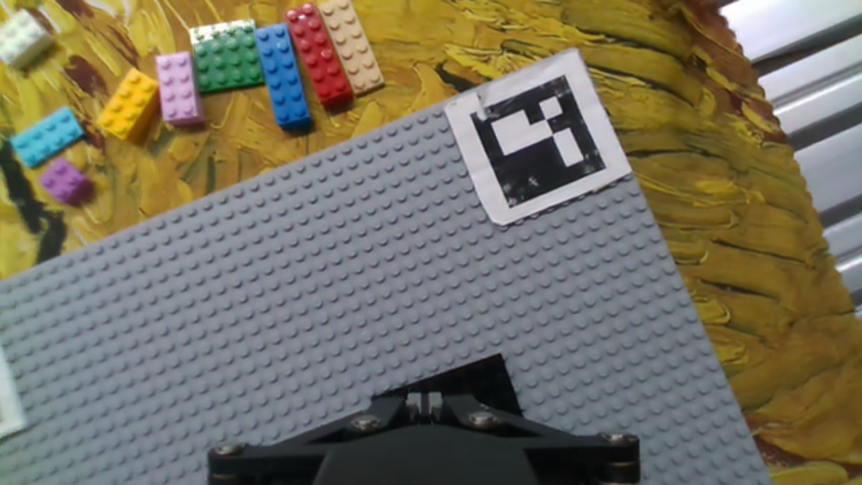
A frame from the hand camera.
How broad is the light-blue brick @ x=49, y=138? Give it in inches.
I'd put it at 0.7 in.
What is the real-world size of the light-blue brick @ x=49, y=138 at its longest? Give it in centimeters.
It measures roughly 3.3 cm.
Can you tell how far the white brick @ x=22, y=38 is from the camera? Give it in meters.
About 0.291 m.
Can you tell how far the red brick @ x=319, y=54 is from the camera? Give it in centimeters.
29.0 cm.
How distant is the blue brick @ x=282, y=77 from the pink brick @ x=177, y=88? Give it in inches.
About 2.0 in apart.
